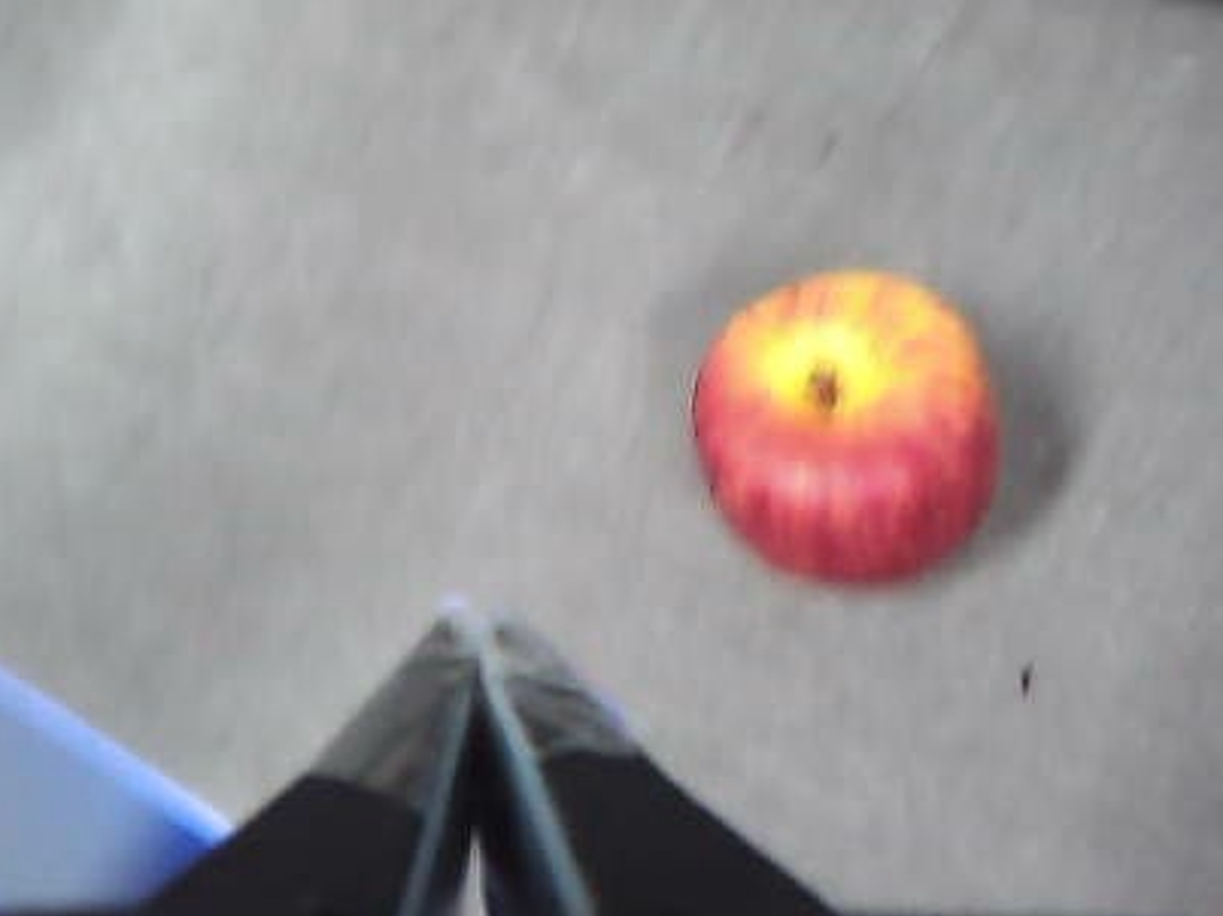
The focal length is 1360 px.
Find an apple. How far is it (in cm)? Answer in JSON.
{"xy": [842, 404], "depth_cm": 30.9}
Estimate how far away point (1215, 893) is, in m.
0.30
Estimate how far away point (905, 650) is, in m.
0.34
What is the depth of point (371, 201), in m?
0.45
